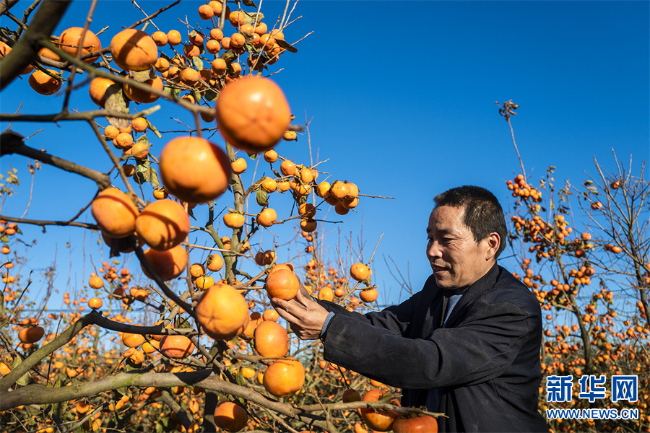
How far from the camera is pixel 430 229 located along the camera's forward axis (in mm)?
2520

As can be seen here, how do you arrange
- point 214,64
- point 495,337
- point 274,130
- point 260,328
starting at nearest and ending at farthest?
point 274,130 → point 260,328 → point 495,337 → point 214,64

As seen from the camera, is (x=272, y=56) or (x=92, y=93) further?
(x=272, y=56)

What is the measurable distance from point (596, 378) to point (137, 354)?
222 inches

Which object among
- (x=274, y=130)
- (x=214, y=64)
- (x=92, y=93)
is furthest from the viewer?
(x=214, y=64)

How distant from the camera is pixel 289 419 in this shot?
7.05 feet

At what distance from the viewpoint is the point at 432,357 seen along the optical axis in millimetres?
1751

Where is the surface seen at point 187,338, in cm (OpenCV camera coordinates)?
(-55, 48, 171)

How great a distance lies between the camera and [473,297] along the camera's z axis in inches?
90.5

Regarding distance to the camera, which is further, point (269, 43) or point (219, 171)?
point (269, 43)

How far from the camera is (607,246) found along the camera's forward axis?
18.3 feet

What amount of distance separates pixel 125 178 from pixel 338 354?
1.21 m

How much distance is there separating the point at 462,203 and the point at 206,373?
1.67m

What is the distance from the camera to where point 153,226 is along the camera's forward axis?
3.12 feet

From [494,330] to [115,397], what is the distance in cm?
218

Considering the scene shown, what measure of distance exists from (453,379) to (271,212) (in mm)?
1214

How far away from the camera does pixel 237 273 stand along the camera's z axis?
2.59m

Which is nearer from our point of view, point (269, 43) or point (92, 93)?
point (92, 93)

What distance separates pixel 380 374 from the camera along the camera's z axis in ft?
5.78

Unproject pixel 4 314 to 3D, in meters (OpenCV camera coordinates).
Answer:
(-2.27, 0.69, 3.05)

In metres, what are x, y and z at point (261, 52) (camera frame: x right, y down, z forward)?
(-0.36, -0.92, 2.41)

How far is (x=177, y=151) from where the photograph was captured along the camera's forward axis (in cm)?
89

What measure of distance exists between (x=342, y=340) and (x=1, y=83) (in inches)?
55.3
